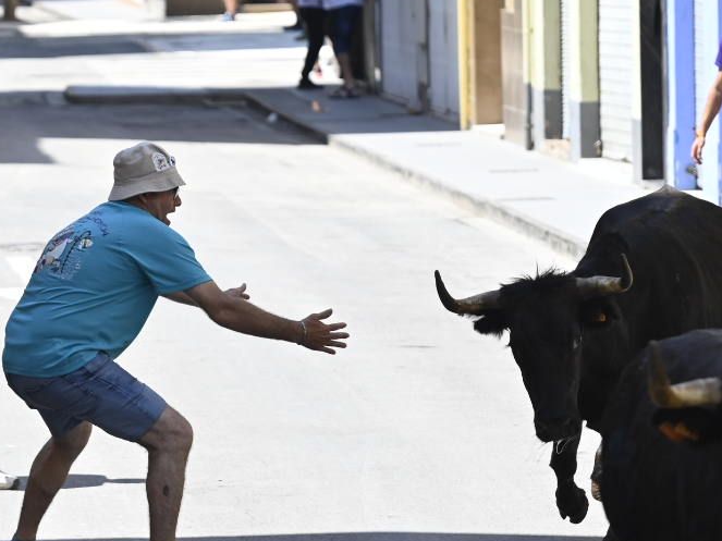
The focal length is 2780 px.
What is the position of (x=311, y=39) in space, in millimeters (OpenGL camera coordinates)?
(-615, 2889, -34883)

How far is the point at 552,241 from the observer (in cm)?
2077

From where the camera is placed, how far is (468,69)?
30.0m

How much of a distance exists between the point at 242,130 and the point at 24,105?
13.8 ft

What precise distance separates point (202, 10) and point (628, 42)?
2781 centimetres

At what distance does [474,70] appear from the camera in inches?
1180

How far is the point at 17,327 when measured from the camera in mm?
10051

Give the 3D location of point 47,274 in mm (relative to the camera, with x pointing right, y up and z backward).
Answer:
(-1142, -15, -10086)

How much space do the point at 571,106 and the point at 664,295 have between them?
52.0ft

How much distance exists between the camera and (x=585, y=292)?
32.6 ft

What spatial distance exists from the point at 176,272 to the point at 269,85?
1061 inches

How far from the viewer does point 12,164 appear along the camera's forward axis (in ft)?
88.2

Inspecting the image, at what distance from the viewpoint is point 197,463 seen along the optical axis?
12.7m

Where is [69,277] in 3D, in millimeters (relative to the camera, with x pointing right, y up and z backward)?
(-1053, -23, -10006)

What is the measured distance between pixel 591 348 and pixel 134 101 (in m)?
24.8

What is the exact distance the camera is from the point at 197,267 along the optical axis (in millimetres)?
9954

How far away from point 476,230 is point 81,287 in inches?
479

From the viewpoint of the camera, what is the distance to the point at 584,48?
26.2 metres
